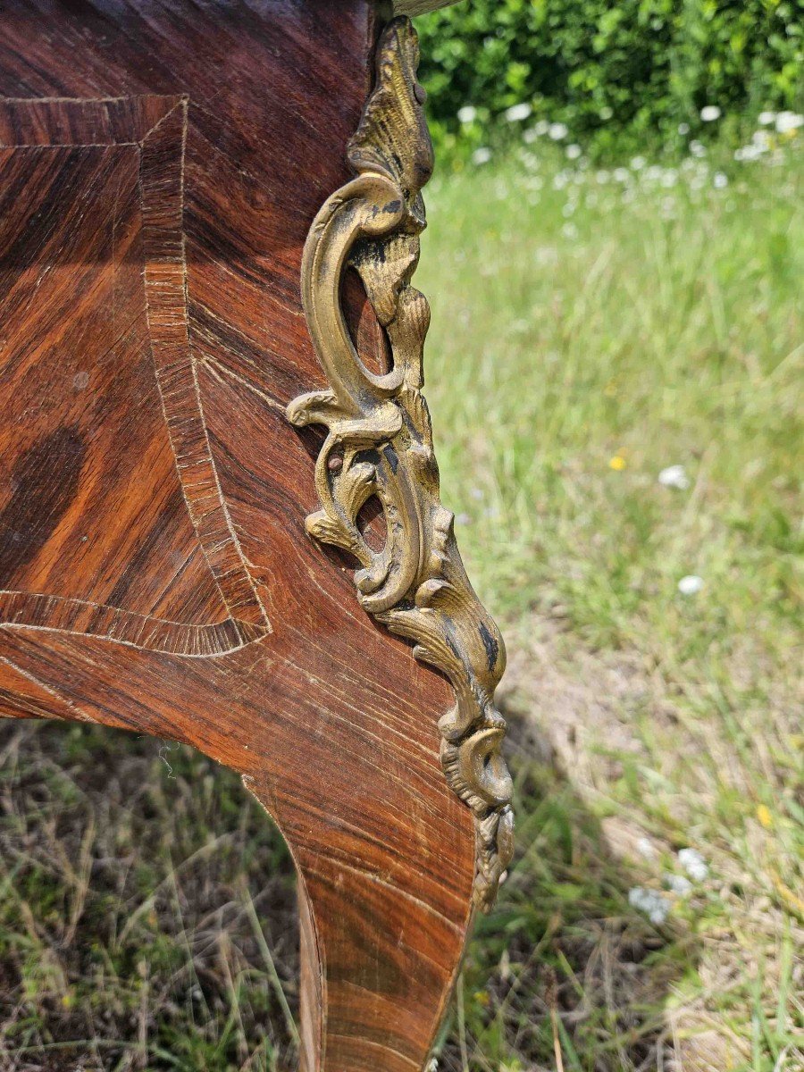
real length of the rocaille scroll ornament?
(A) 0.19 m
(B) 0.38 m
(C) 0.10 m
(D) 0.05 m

(A)

